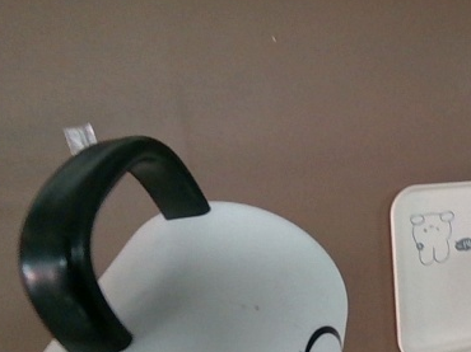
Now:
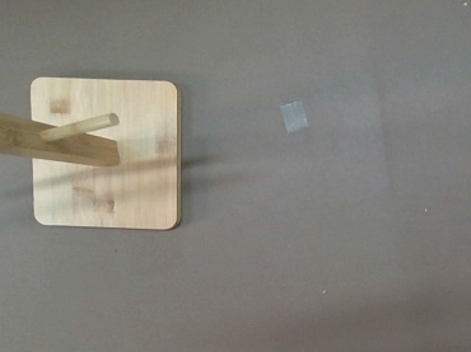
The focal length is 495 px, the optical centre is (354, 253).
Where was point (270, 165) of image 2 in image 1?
hidden
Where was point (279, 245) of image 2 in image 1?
hidden
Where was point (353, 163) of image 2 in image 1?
hidden
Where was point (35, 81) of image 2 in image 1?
out of view
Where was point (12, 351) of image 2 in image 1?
out of view
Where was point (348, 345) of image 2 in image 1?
out of view
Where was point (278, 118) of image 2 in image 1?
[61, 143]
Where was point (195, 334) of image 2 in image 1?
out of view
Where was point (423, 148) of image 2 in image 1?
[233, 182]
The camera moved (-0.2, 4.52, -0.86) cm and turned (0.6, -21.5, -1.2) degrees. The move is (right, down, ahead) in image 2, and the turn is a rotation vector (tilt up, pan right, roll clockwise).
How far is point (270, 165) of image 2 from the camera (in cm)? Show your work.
In image 1: hidden, so can't triangulate
Depth by eye ≈ 54.3 cm
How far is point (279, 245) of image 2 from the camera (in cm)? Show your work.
In image 1: hidden, so can't triangulate
Depth by eye ≈ 55.2 cm
